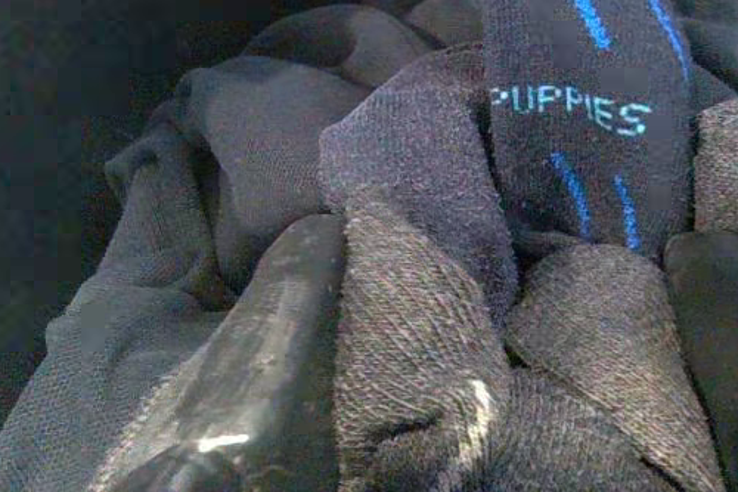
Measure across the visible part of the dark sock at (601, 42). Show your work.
True span: about 3.4 cm
Edges: (484, 48), (683, 38)
Apparent span = sqrt((683 - 484)^2 + (48 - 38)^2) = 199 px
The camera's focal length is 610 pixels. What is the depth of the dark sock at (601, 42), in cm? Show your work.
Distance from the camera = focal length * true span / apparent span = 610 * 3.4 / 199 = 10.4 cm
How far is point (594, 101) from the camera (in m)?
0.10
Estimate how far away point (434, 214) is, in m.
0.09
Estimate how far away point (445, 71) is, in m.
0.11
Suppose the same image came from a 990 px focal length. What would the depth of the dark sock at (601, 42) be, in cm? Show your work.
Distance from the camera = focal length * true span / apparent span = 990 * 3.4 / 199 = 16.9 cm
